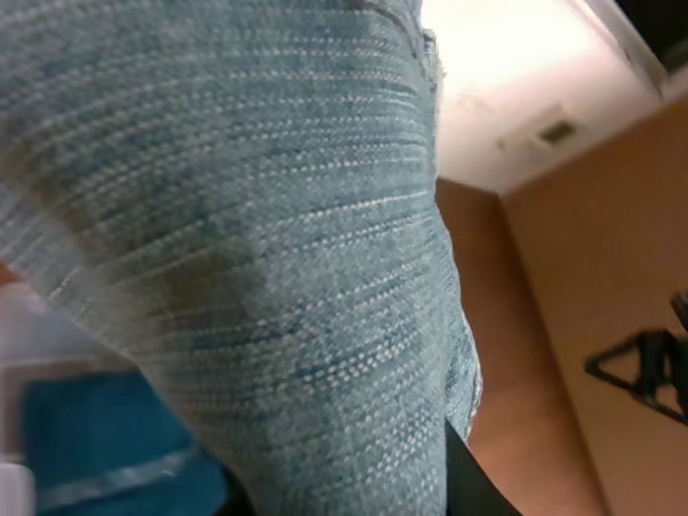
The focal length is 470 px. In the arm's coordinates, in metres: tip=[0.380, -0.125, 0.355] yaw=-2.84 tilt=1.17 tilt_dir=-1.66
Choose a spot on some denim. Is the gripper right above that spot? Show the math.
Denim: at (175, 148)
Where the gripper would land: (45, 505)
Gap right in the image ≈ -0.055 m (measured parallel to the ground, though from here the point appears right of the landing spot)
Gap up in the image ≈ 0.025 m
Image right, in the arm's axes = (cos(yaw), sin(yaw)) = (cos(-2.84), sin(-2.84)) = (-0.955, -0.297)
Image up, in the arm's axes = (-sin(yaw), cos(yaw)) = (0.297, -0.955)
Move = gap right * image right + gap up * image up = -0.055 * (-0.955, -0.297) + 0.025 * (0.297, -0.955) = (0.060, -0.008) m
Target = tip + move = (0.380, -0.125) + (0.060, -0.008) = (0.440, -0.133) m
Length of the move = sqrt(0.060^2 + (-0.008)^2) = 0.061 m
Lined up (within 0.02 m)? 0.061 >= 0.02, so no
